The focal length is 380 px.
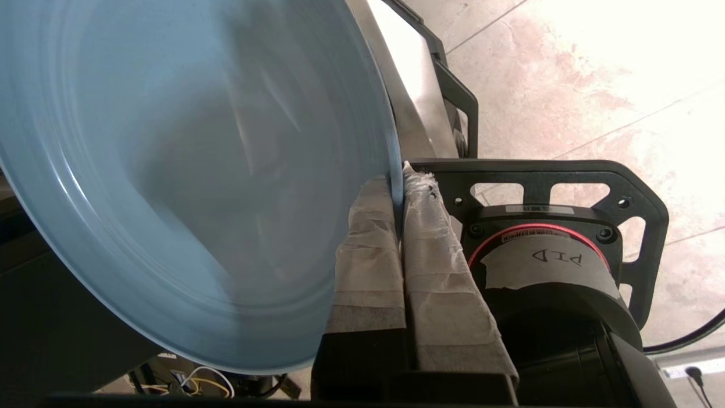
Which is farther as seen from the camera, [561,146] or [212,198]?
[561,146]

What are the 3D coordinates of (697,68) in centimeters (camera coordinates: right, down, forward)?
(63.4, -25.6, 69.5)

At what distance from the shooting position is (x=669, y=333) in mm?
1024

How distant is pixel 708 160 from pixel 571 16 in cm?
43.1

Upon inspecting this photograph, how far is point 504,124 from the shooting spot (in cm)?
84.7

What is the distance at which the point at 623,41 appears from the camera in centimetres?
70.2

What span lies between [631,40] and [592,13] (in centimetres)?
9.1

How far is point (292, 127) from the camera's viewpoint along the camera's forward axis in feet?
0.550

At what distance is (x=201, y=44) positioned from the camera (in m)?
0.163

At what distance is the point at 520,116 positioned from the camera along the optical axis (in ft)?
2.717

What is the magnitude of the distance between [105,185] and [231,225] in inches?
2.52

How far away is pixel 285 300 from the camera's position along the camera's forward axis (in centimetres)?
18.9

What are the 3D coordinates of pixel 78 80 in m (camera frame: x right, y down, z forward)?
(-0.127, -0.055, 0.168)

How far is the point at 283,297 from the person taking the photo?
0.190 meters

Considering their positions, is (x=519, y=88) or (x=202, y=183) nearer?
(x=202, y=183)

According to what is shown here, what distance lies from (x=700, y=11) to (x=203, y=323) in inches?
35.99

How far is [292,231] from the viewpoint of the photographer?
0.613ft

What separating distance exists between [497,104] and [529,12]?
0.615 feet

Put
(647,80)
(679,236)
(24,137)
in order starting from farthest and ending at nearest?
(679,236) → (647,80) → (24,137)

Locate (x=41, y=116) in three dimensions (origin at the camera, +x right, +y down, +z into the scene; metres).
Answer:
(-0.142, -0.039, 0.166)

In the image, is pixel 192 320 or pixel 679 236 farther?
pixel 679 236

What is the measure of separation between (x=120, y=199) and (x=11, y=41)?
0.077m

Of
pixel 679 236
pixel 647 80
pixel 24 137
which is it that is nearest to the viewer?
pixel 24 137
